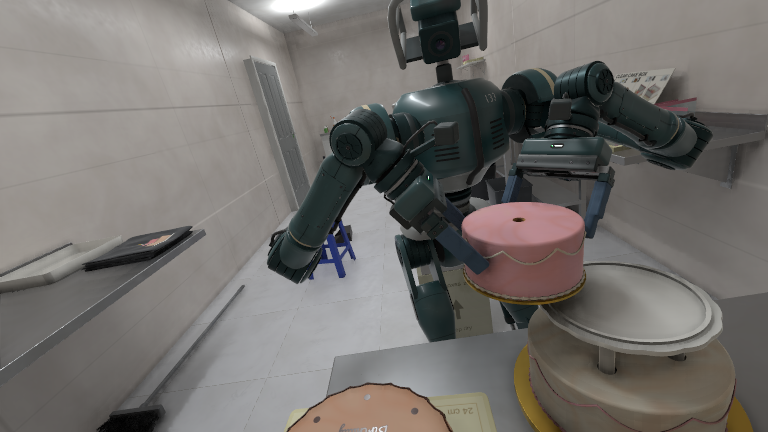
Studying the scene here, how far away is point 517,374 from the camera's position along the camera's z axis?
1.709 feet

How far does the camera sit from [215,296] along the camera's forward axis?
2.67 metres

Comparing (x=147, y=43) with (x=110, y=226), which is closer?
(x=110, y=226)

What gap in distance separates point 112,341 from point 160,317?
33.9cm

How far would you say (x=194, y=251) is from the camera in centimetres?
251.6

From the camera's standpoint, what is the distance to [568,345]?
0.44 metres

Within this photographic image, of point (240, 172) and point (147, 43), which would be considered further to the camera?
point (240, 172)

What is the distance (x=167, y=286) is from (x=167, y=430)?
0.97m

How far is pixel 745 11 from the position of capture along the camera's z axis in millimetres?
1233

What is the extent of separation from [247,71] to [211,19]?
0.69 meters

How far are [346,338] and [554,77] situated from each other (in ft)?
5.34

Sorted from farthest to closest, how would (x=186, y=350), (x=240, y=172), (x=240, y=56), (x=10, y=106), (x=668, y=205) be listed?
(x=240, y=56) > (x=240, y=172) > (x=186, y=350) > (x=668, y=205) > (x=10, y=106)

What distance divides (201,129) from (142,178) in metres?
0.91

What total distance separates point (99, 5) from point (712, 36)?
10.911 ft

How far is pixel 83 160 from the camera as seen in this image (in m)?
1.78

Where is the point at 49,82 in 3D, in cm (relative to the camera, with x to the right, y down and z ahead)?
(-172.5, -68.9, 167.4)

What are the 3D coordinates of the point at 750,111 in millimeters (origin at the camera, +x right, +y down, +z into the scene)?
(1446, -412, 1280)

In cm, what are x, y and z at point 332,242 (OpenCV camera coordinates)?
(-39.1, 20.1, 246.5)

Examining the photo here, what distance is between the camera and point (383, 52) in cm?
598.5

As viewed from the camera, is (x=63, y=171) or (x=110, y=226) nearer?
(x=63, y=171)

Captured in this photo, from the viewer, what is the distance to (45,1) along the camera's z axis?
1.73 meters

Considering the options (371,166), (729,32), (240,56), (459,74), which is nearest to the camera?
(371,166)

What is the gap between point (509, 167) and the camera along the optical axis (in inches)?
95.63
